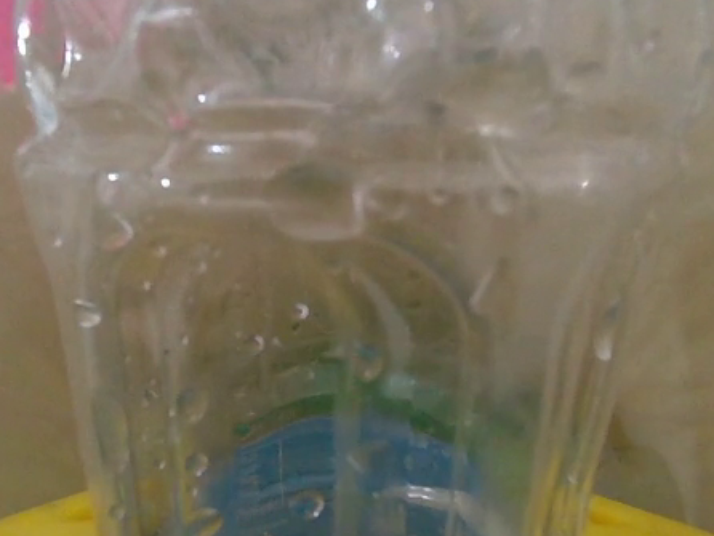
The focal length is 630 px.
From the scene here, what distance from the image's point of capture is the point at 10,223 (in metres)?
0.142

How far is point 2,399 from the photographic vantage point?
0.555 feet

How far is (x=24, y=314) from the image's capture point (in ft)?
0.534

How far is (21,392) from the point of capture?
0.174 m

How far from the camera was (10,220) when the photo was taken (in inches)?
5.56

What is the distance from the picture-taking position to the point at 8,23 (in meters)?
0.113

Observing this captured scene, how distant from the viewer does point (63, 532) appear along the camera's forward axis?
0.239 ft

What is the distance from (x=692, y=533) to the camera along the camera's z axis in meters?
0.075

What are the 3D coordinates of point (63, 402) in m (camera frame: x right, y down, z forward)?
(-0.091, 0.042, 0.192)

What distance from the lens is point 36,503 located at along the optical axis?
7.48 inches

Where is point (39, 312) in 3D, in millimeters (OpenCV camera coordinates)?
(-86, 12, 166)
